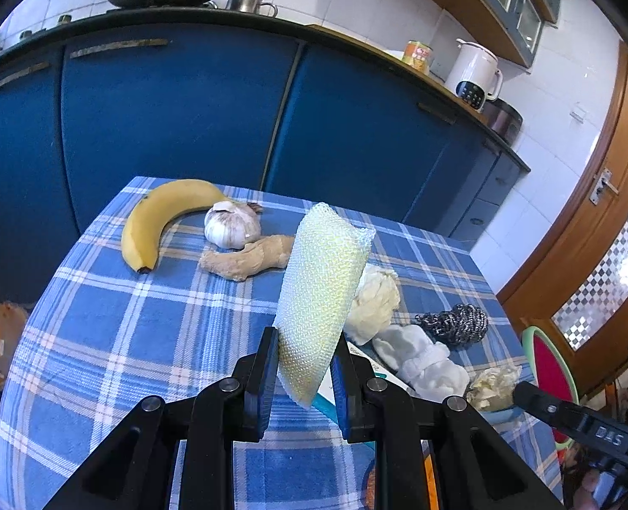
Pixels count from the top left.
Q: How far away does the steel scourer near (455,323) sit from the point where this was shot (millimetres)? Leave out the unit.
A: 219
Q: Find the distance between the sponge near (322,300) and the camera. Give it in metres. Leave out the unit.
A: 0.090
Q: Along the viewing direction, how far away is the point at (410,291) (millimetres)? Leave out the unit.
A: 274
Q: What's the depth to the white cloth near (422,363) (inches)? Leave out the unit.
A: 6.4
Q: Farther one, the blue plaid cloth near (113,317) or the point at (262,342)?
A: blue plaid cloth near (113,317)
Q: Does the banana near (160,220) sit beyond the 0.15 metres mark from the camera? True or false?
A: true
